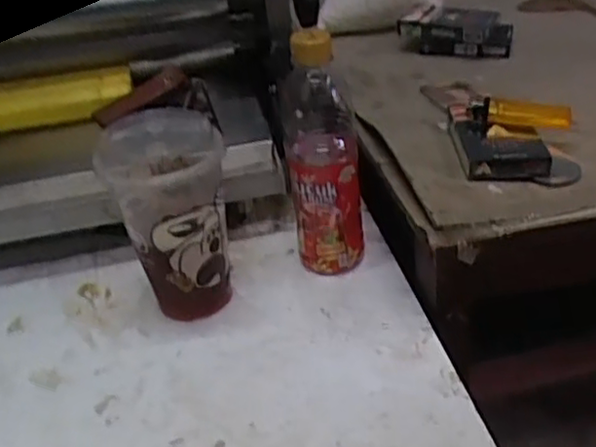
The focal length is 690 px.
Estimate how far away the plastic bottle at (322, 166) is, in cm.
53.8
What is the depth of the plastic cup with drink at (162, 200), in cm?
52.0
